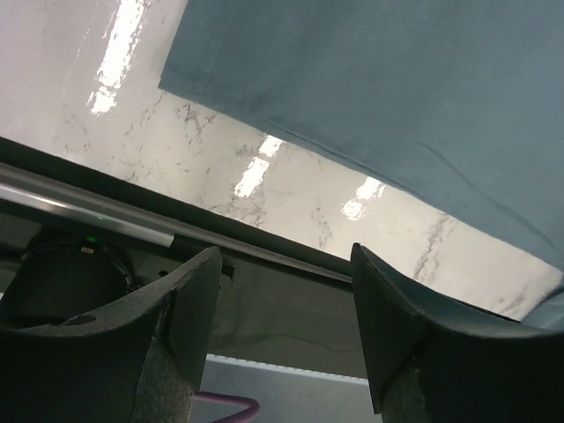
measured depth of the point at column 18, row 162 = 19.6 cm
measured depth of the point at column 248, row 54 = 17.7 cm
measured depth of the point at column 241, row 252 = 26.2 cm
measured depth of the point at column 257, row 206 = 23.7 cm
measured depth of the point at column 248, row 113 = 19.3 cm
